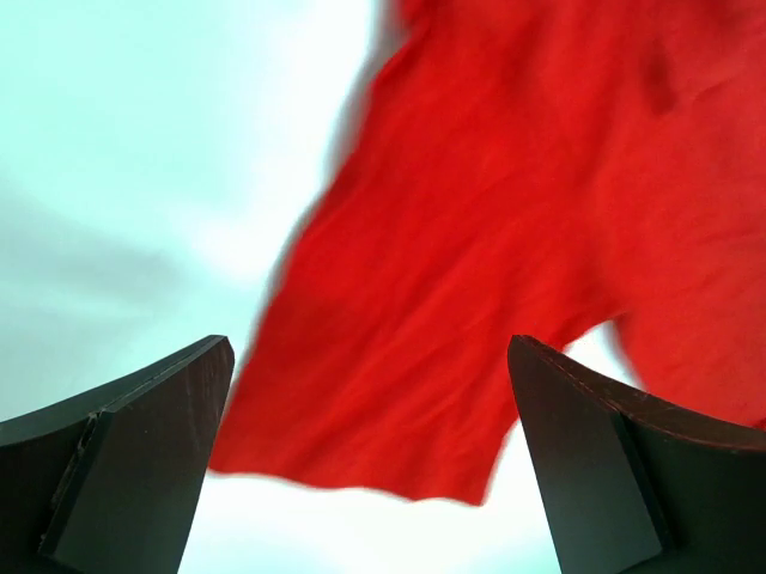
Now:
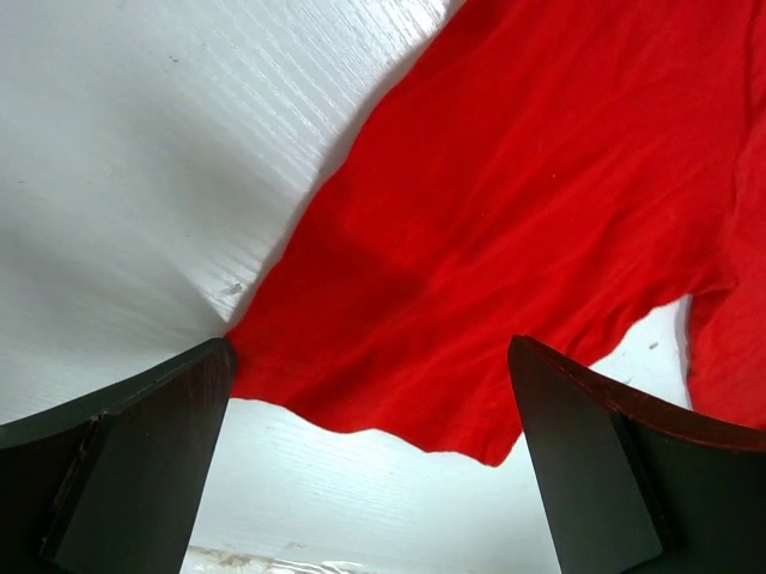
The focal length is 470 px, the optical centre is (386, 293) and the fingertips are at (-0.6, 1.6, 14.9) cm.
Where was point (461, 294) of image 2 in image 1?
[400, 361]
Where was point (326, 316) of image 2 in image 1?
[294, 394]
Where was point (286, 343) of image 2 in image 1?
[268, 422]
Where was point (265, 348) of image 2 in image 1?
[250, 428]
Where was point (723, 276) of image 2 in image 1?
[620, 303]
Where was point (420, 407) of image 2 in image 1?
[393, 460]
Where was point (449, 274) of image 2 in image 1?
[386, 346]
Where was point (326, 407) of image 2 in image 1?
[311, 468]
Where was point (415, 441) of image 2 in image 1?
[400, 492]
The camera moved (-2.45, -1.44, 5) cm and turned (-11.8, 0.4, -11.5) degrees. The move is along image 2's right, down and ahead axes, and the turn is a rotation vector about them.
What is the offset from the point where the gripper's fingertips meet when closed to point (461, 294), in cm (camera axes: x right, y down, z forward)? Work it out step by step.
Match in image 1: (400, 361)
Lens distortion: small
With the camera's turn undone = (400, 361) rotated by (11.8, -0.4, 11.5) degrees = (393, 265)
Shift in x = 393 − 461 = -68 px
Pixels from centre = 393 − 386 = 7 px
Depth = (focal length × move right − pixels from centre × move ahead) / shift = (470 × (-2.45) − 7 × 5) / (-68) = (-1151.5 − 35) / (-68) = -1186.5 / (-68) = 17.4 cm
Right of the camera = (x − centre x) × depth / focal length = (461 − 386) × 17.4 / 470 = 2.8 cm
Down from the camera = (y − centre y) × depth / focal length = (294 − 293) × 17.4 / 470 = 0.0 cm
From the fingertips = (right, down, depth) − fingertips = (2.8, 0.0, 17.4) − (-0.6, 1.6, 14.9) = (3.4, -1.6, 2.5) cm
Between the fingers? no
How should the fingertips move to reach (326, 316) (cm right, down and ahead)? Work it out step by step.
Match in image 1: (294, 394)
Lens distortion: small
With the camera's turn undone = (294, 394) rotated by (11.8, -0.4, 11.5) degrees = (284, 276)
Shift in x = 284 − 326 = -42 px
Pixels from centre = 284 − 386 = -102 px
Depth = (focal length × move right − pixels from centre × move ahead) / shift = (470 × (-2.45) − (-102) × 5) / (-42) = (-1151.5 − (-510)) / (-42) = -641.5 / (-42) = 15.3 cm
Right of the camera = (x − centre x) × depth / focal length = (326 − 386) × 15.3 / 470 = -2.0 cm
Down from the camera = (y − centre y) × depth / focal length = (316 − 293) × 15.3 / 470 = 0.7 cm
From the fingertips = (right, down, depth) − fingertips = (-2.0, 0.7, 15.3) − (-0.6, 1.6, 14.9) = (-1.4, -0.9, 0.4) cm
Between the fingers? maybe
